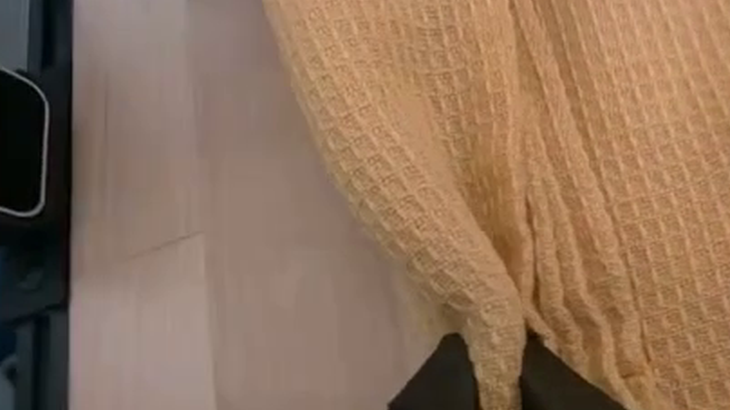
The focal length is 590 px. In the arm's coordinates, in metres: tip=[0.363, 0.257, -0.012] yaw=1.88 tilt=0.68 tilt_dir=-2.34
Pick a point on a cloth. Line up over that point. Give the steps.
Cloth: pixel (662, 125)
Where the gripper would land: (493, 355)
Gap right in the picture ≈ 0.033 m
Gap up in the picture ≈ 0.040 m
Picture right, in the arm's axes = (cos(yaw), sin(yaw)) = (cos(1.88), sin(1.88)) = (-0.304, 0.953)
Picture up, in the arm's axes = (-sin(yaw), cos(yaw)) = (-0.953, -0.304)
Move = gap right · picture right + gap up · picture up = 0.033 · (-0.304, 0.953) + 0.040 · (-0.953, -0.304) = (-0.048, 0.019) m
Target = tip + move = (0.363, 0.257) + (-0.048, 0.019) = (0.315, 0.276) m
Distance to move = √((-0.048)² + 0.019²) = 0.052 m
Already lined up (within 0.02 m)? 0.052 ≥ 0.02, so no
